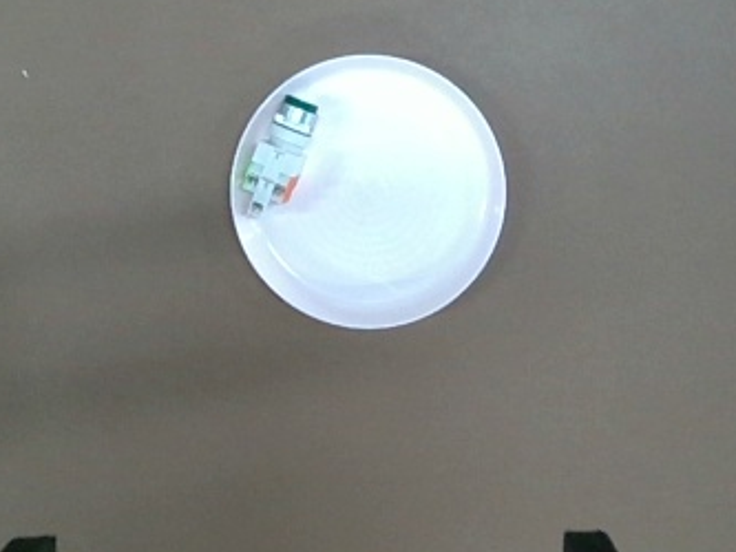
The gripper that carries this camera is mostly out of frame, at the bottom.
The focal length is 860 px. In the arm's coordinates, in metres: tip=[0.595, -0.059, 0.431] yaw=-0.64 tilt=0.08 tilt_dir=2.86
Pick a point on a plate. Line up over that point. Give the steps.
Plate: pixel (390, 224)
Where the gripper would land: (389, 236)
Gap right in the picture ≈ 0.001 m
Gap up in the picture ≈ 0.009 m
Picture right, in the arm's axes = (cos(yaw), sin(yaw)) = (cos(-0.64), sin(-0.64)) = (0.802, -0.597)
Picture up, in the arm's axes = (-sin(yaw), cos(yaw)) = (0.597, 0.802)
Move = gap right × picture right + gap up × picture up = 0.001 × (0.802, -0.597) + 0.009 × (0.597, 0.802) = (0.006, 0.007) m
Target = tip + move = (0.595, -0.059) + (0.006, 0.007) = (0.601, -0.052) m
Length of the move = √(0.006² + 0.007²) = 0.009 m
Lined up before moving (within 0.02 m)? 0.009 < 0.02, so yes
